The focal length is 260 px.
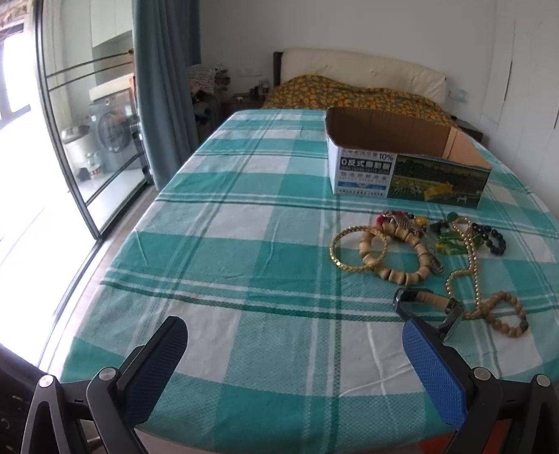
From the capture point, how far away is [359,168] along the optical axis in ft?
1.170

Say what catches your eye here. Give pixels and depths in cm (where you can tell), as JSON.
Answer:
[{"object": "long pearl necklace", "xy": [472, 262]}, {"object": "wooden bead bracelet", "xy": [403, 257]}, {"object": "gold bangle", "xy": [357, 247]}, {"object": "teal checked tablecloth", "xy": [230, 262], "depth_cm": 28.7}, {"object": "open cardboard box", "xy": [403, 163], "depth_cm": 33.6}]

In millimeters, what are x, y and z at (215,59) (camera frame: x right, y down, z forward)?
(-700, -1789, 2230)

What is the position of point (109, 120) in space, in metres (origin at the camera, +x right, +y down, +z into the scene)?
(-1.611, -1.033, 1.877)

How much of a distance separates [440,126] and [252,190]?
435 millimetres

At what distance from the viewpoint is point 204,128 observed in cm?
217.3

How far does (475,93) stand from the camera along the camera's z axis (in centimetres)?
197.9

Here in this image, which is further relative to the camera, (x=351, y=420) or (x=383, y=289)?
(x=383, y=289)

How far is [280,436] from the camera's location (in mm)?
145

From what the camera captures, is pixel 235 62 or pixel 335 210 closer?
pixel 335 210

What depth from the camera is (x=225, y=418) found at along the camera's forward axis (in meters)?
0.155

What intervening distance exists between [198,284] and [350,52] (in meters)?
2.552

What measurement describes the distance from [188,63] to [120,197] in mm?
1543

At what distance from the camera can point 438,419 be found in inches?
5.33

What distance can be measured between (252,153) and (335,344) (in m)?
0.419

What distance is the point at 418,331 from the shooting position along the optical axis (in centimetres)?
8.8

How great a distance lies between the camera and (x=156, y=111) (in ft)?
5.076

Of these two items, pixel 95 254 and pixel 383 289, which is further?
pixel 95 254
